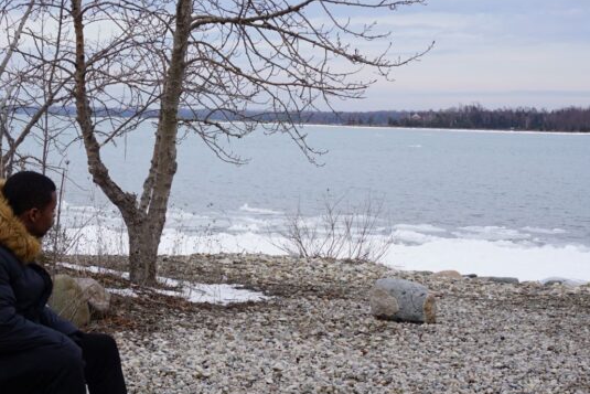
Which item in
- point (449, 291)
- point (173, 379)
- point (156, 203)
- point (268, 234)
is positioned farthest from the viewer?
point (268, 234)

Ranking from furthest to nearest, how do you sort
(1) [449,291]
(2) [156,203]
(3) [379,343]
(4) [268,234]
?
(4) [268,234] → (1) [449,291] → (2) [156,203] → (3) [379,343]

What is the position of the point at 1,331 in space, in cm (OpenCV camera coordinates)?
(-140, 64, 394)

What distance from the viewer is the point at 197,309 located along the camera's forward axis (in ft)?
31.6

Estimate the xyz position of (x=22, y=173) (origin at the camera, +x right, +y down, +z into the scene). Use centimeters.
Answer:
(-136, -12, 413)

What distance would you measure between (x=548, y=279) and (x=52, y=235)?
8.98 m

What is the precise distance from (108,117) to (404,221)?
18.7 meters

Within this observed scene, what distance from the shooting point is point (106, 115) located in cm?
923

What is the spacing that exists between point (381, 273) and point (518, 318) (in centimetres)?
385

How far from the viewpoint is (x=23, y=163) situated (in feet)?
29.1

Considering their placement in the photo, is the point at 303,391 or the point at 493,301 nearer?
the point at 303,391

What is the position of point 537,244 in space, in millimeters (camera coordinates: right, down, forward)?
(6389, 1257, 22860)

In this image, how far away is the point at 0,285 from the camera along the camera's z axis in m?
3.97

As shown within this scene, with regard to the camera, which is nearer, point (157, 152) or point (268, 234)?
point (157, 152)

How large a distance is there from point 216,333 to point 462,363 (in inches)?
94.7

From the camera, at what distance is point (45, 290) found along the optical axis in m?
4.30

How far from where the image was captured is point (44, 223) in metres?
4.19

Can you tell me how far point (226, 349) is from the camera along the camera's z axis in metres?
7.83

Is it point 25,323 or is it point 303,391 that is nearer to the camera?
point 25,323

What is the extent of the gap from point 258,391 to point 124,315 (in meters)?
2.61

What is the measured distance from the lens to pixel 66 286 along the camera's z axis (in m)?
7.99

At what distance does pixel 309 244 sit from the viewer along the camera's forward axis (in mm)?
17158

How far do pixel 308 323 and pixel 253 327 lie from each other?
2.40ft
